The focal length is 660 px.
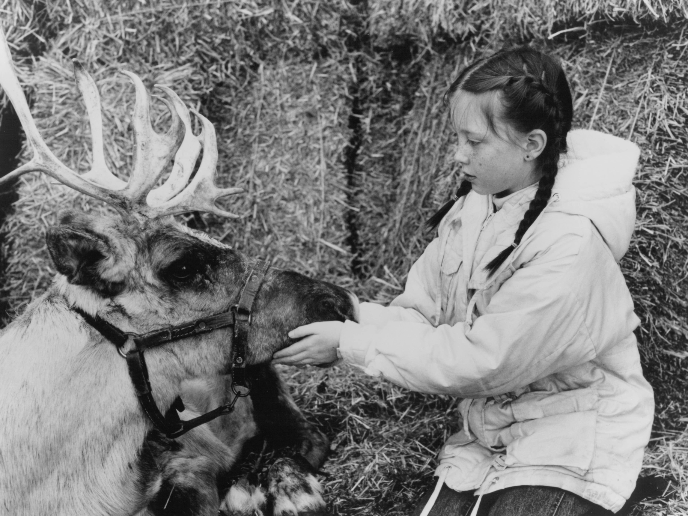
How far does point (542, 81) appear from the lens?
2.53 m

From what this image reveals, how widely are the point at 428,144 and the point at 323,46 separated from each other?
102 centimetres

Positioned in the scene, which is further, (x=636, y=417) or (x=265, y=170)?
(x=265, y=170)

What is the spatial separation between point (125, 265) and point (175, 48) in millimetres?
2202

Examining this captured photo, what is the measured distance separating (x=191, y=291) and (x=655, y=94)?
2.74 m

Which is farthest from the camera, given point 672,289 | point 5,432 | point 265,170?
point 265,170

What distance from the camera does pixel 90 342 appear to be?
2.58 metres

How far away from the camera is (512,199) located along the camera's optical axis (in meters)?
2.77

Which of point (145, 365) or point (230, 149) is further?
point (230, 149)

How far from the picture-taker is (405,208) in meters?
4.61

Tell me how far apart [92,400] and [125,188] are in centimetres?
86

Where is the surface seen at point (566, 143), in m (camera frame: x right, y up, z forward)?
(0.92, 0.47, 2.72)

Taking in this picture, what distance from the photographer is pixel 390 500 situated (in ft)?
11.0

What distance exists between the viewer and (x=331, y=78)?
4.59 meters

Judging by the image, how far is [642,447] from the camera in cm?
269

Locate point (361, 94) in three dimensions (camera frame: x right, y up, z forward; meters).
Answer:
(0.13, 1.19, 4.81)

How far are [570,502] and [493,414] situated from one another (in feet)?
1.47

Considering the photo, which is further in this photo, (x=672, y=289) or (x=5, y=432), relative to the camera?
(x=672, y=289)

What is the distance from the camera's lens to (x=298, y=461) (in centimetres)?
322

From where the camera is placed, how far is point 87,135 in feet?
13.8

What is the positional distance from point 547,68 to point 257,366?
1713mm

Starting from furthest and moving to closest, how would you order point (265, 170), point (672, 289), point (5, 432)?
point (265, 170), point (672, 289), point (5, 432)

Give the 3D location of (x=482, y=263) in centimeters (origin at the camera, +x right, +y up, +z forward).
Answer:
(57, -2, 274)
